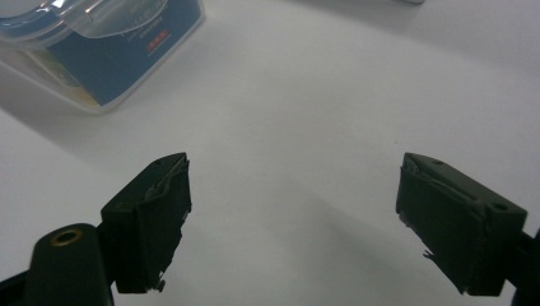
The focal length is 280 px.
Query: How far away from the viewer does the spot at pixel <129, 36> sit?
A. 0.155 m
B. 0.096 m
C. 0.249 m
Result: A
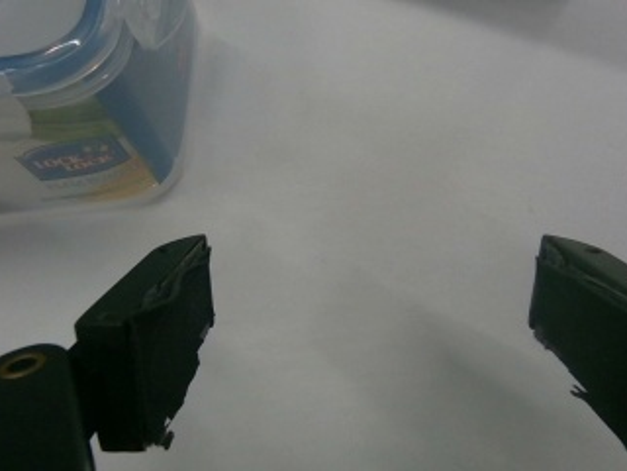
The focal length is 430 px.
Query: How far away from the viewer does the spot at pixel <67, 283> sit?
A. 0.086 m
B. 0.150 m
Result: B
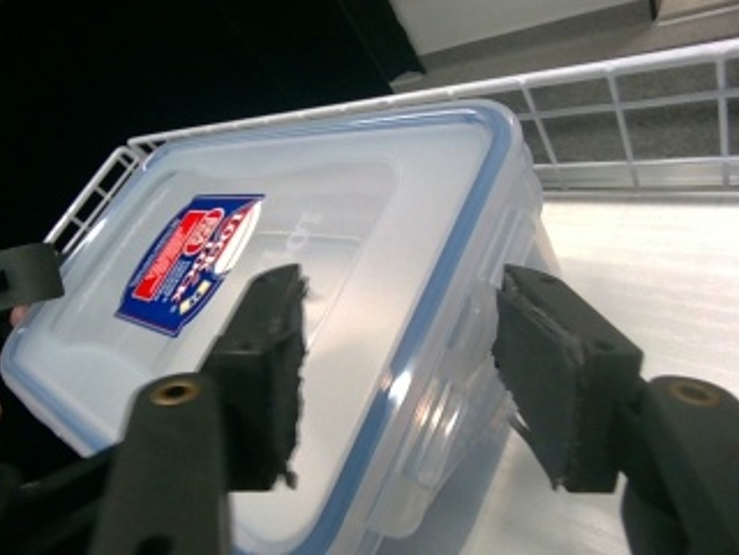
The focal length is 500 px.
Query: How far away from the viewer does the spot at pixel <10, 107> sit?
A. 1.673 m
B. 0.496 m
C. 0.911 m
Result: C
